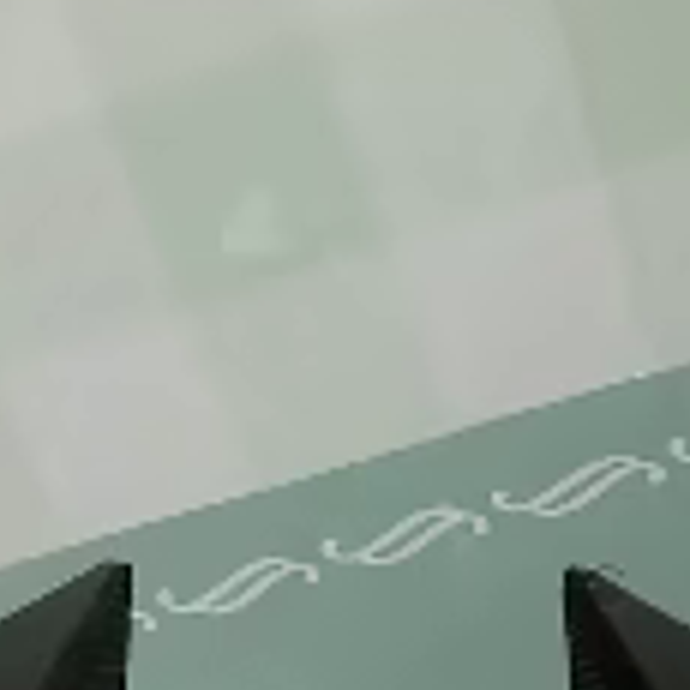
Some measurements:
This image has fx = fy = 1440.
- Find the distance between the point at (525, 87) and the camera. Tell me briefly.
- Depth: 25.2 cm.
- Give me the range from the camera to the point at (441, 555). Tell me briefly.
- Roughly 28.3 cm.
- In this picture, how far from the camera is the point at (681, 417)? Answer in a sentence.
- It's roughly 27.1 cm from the lens.
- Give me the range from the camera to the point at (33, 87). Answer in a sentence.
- Its depth is about 25.6 cm.
